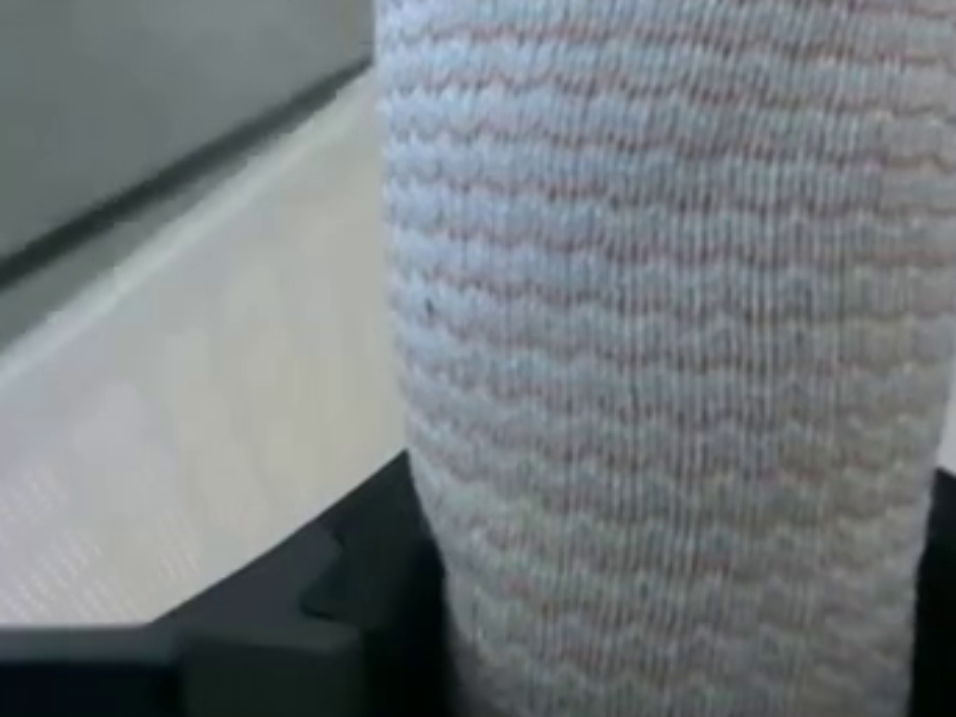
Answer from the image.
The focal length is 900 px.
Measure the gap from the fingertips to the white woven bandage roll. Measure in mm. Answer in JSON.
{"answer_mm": 55}

